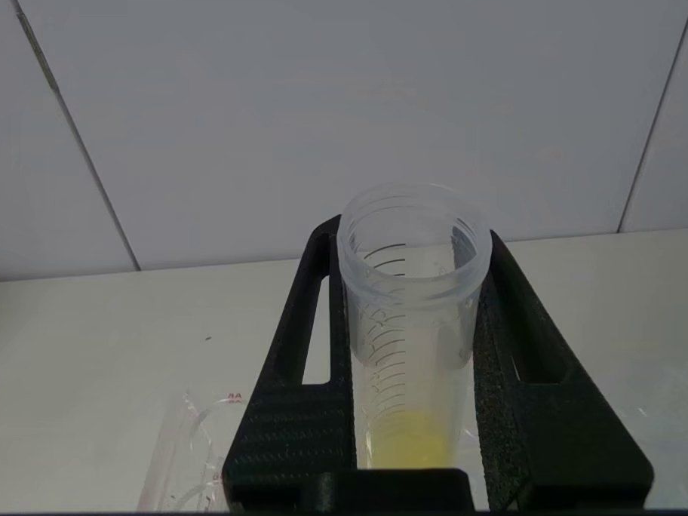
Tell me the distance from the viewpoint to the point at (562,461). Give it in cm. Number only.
6.4
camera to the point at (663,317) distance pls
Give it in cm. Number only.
32.5
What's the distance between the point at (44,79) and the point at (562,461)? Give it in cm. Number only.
36.0
